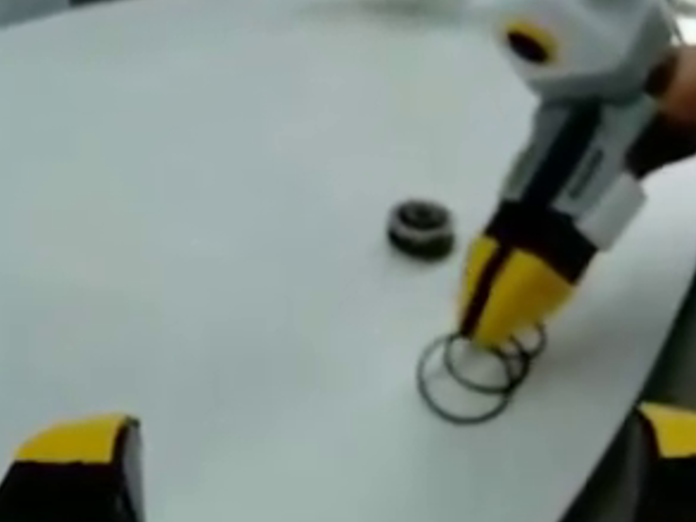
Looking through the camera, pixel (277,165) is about 392 mm away.
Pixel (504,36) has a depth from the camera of 206 mm.
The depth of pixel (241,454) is 203 mm.
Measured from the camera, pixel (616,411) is 219 mm away.
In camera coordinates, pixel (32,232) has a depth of 307 mm.
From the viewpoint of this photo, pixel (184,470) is 194 mm away.
